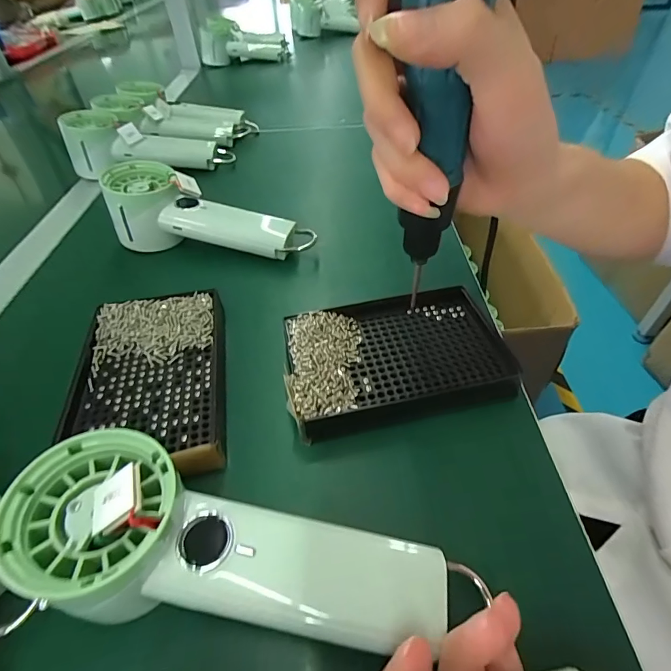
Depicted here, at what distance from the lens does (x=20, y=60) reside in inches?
38.85

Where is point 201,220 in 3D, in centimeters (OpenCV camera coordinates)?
(-12.0, -10.3, 36.1)

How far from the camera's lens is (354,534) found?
0.18 metres

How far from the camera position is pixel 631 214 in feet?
0.96

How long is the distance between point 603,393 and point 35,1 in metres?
2.38

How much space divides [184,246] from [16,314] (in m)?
0.18

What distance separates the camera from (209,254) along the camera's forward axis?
0.37m

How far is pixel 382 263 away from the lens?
39.0cm

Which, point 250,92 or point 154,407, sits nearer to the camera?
point 154,407

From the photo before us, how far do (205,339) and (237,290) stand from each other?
8.5 cm

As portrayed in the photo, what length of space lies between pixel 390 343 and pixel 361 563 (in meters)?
0.14

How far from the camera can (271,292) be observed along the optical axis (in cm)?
36.3

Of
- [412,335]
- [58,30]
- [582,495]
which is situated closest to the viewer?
[412,335]

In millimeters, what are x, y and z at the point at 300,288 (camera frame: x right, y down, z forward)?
(-32, -43, 370)

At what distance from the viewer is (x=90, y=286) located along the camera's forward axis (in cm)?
41.8

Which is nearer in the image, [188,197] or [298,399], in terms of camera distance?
[298,399]

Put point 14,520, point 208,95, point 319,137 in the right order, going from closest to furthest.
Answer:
point 14,520 → point 319,137 → point 208,95

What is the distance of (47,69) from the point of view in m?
1.07

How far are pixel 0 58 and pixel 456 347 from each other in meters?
1.16

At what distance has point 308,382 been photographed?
0.24 meters

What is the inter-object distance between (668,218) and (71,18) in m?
1.75

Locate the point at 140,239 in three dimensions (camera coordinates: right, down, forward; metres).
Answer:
(-0.182, -0.090, 0.375)

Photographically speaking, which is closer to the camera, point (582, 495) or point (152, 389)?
point (152, 389)
